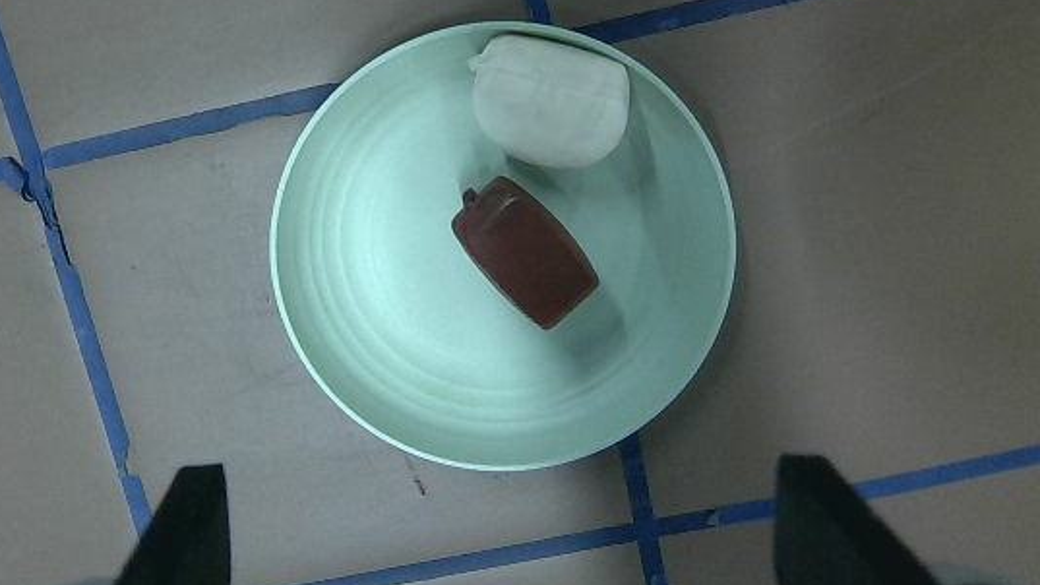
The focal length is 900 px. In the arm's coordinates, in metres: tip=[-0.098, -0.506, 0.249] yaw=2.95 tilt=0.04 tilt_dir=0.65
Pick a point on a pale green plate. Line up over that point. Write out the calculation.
Pale green plate: pixel (401, 330)
Where the gripper would land: (474, 231)
Error right in the image ≈ -0.034 m
Error up in the image ≈ -0.056 m
Image right, in the arm's axes = (cos(yaw), sin(yaw)) = (cos(2.95), sin(2.95)) = (-0.982, 0.190)
Image up, in the arm's axes = (-sin(yaw), cos(yaw)) = (-0.190, -0.982)
Move = error right × image right + error up × image up = -0.034 × (-0.982, 0.190) + (-0.056) × (-0.190, -0.982) = (0.044, 0.049) m
Target = tip + move = (-0.098, -0.506) + (0.044, 0.049) = (-0.054, -0.457) m
Distance to move = √(0.044² + 0.049²) = 0.066 m
Already lined up (within 0.02 m)? 0.066 ≥ 0.02, so no
